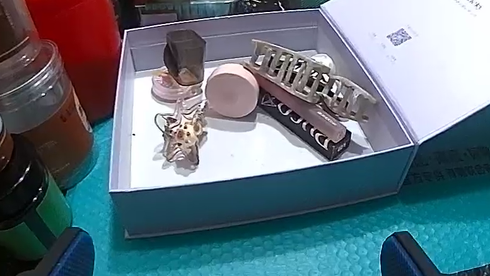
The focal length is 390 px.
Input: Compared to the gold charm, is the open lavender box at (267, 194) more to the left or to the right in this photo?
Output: Right.
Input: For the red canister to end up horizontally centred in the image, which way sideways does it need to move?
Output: Right.
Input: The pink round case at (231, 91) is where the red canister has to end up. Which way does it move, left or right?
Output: Right.
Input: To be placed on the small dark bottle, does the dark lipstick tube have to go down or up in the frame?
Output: Up.
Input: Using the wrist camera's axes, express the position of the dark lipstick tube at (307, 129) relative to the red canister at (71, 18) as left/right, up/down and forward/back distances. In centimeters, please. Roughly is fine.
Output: Right: 21 centimetres, down: 10 centimetres, forward: 3 centimetres.
